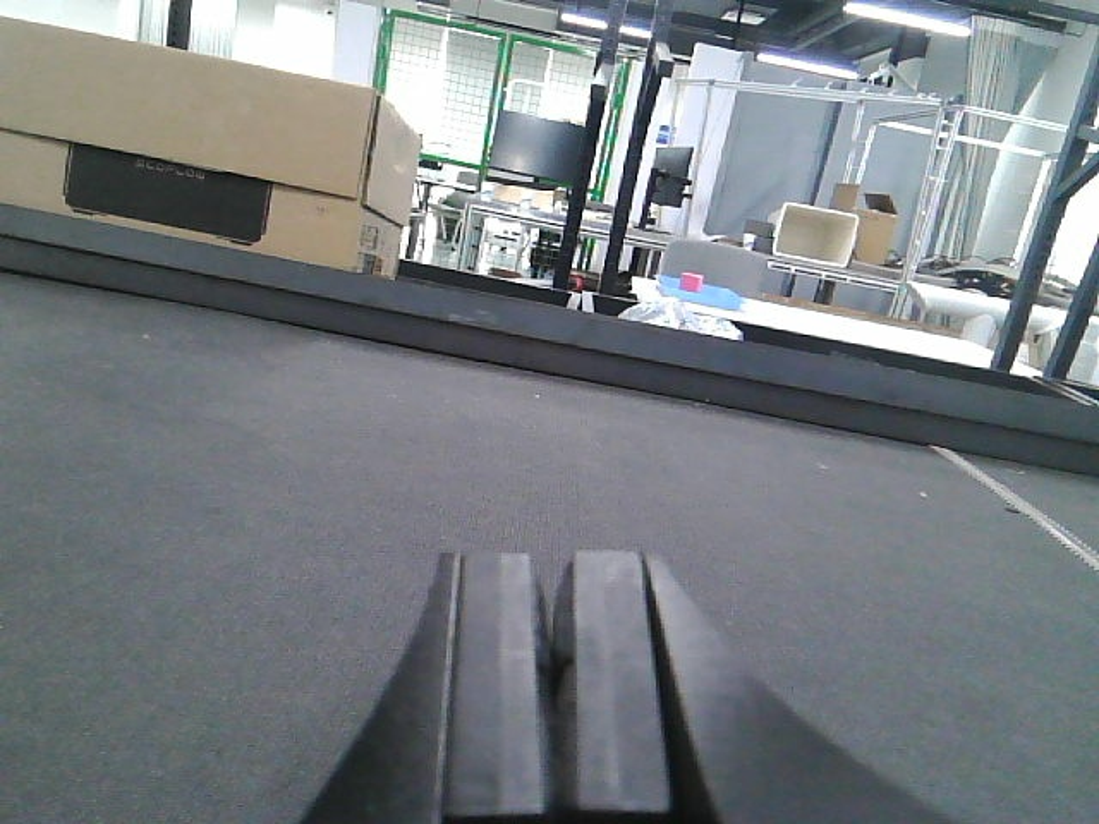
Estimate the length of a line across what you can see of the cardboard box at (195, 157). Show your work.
Actual size ≈ 21.8 cm
Opposite edges: (181, 235), (215, 58)
Size in the image = √((215 − 181)² + (235 − 58)²) = 180 px
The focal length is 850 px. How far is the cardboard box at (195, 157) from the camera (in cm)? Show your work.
Distance from the camera = focal length × actual size ÷ size in the image = 850 × 21.8 ÷ 180 = 102.9 cm
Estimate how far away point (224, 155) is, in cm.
105.7
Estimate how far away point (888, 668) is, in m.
0.497
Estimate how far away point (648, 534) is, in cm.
63.2
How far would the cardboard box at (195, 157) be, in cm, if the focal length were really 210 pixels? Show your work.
Distance from the camera = focal length × actual size ÷ size in the image = 210 × 21.8 ÷ 180 = 25.4 cm
